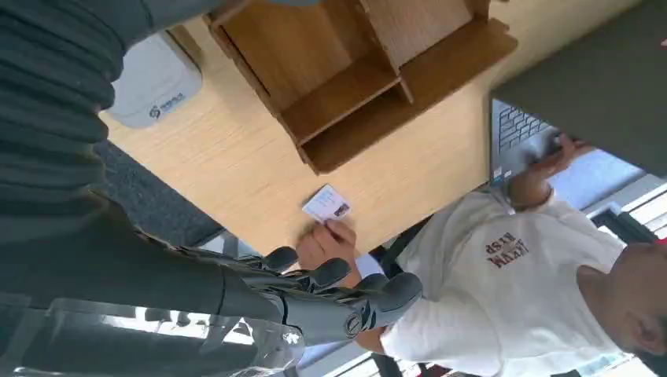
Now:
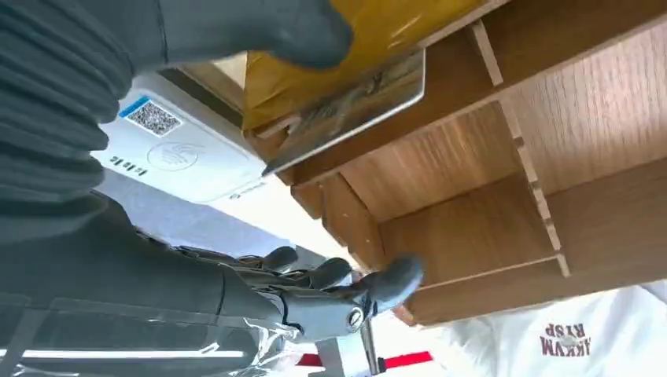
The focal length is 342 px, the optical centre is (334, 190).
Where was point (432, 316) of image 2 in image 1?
[347, 154]
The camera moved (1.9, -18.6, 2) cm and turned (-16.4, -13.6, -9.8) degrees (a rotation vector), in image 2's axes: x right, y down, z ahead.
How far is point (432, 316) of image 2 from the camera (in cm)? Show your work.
Same point in image 1: (347, 154)
Lens distortion: small
Without the rotation = (347, 154) rotated by (16.4, 13.6, 9.8) degrees = (451, 56)
Parallax in y = 56 - 316 = -260 px
Pixels from centre = 56 - 190 = -134 px
Depth = (focal length * move down - pixels from centre * move ahead) / parallax = (342 * (-18.6) - (-134) * 2) / (-260) = (-6361.2 - (-268)) / (-260) = -6093.2 / (-260) = 23.4 cm
